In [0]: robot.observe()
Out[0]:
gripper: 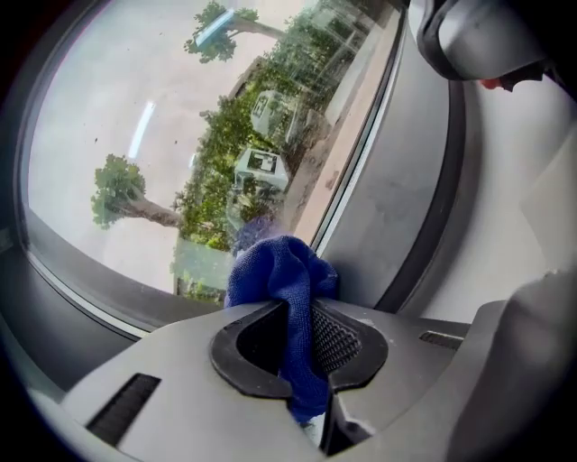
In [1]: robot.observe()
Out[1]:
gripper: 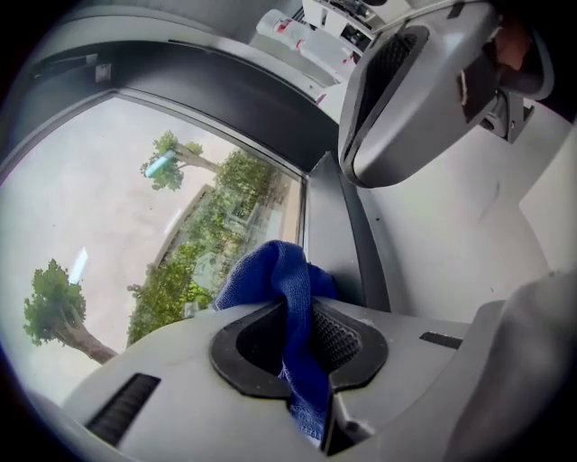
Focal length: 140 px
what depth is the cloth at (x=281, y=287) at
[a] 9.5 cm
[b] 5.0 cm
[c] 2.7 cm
[a] 9.5 cm
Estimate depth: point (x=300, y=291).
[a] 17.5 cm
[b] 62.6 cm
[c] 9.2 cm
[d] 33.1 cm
[c] 9.2 cm
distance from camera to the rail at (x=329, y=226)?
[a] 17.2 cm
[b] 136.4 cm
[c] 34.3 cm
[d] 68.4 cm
[a] 17.2 cm
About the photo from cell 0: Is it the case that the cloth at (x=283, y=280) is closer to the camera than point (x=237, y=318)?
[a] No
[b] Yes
[a] No
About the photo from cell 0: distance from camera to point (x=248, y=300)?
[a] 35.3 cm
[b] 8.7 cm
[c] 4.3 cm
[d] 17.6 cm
[b] 8.7 cm
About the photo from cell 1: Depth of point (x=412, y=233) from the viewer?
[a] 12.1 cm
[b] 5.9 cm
[a] 12.1 cm
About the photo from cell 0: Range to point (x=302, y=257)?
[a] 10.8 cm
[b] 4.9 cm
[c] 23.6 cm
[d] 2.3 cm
[a] 10.8 cm
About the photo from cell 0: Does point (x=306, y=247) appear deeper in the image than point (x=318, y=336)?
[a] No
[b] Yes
[b] Yes
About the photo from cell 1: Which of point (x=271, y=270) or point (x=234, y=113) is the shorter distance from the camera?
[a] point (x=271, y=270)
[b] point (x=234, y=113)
[a] point (x=271, y=270)
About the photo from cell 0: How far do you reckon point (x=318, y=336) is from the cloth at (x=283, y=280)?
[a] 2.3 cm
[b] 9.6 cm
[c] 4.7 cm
[c] 4.7 cm
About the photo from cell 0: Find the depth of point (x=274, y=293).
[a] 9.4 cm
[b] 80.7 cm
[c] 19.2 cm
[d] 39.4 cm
[a] 9.4 cm
